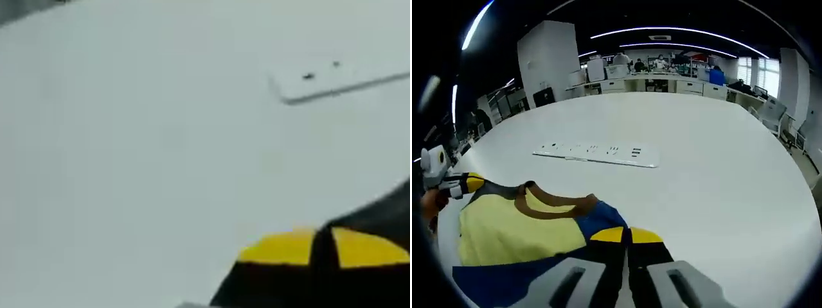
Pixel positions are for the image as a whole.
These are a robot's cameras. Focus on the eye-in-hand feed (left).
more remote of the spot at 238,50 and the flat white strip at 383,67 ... spot at 238,50
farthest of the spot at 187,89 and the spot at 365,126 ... spot at 187,89
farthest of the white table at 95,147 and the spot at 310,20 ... spot at 310,20
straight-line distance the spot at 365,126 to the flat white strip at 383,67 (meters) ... 0.09
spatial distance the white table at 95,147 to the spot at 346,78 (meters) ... 0.22
